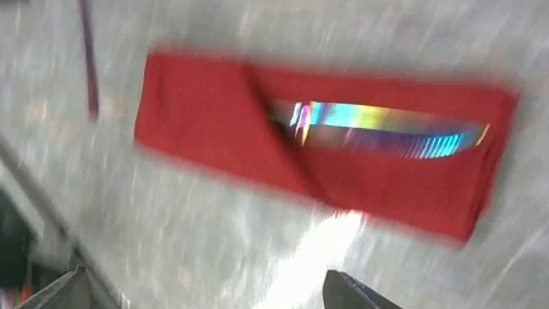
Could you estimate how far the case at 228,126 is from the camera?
Relative to the camera, the case at 228,126 sits at a depth of 34.1 cm.

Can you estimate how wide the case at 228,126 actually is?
The estimated width of the case at 228,126 is 8.2 cm.

